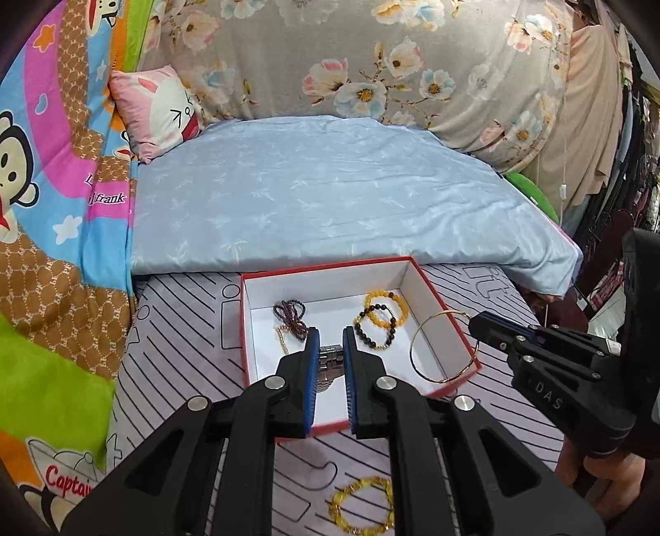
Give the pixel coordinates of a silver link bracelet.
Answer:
(330, 363)

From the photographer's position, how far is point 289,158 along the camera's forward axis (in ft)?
2.08

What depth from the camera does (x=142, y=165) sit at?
0.57 m

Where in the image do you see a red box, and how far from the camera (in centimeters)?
(330, 266), 31.6 centimeters

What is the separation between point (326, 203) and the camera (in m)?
0.48

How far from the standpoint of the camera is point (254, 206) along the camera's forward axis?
0.44 m

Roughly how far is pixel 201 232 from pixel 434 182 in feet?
1.97

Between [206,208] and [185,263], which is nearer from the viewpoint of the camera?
[185,263]

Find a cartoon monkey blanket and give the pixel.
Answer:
(50, 206)

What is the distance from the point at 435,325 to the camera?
0.979 ft

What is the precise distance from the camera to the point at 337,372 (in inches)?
5.05

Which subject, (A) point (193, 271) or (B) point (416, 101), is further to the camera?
(B) point (416, 101)

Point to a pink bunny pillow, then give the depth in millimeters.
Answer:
(161, 111), 555 millimeters

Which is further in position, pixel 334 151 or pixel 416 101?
pixel 416 101

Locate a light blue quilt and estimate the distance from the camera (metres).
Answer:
[330,190], 0.520 metres

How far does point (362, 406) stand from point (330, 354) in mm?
55

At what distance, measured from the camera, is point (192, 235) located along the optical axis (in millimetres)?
366

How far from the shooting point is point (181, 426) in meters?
0.05

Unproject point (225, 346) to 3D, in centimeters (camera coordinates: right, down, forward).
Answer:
(-12.9, 9.6, 28.2)

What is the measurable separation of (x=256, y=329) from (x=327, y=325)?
0.09m

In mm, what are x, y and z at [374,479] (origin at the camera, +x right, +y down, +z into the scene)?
(45, 212, 185)

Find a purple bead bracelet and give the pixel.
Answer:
(291,313)

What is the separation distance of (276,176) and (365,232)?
0.26 m
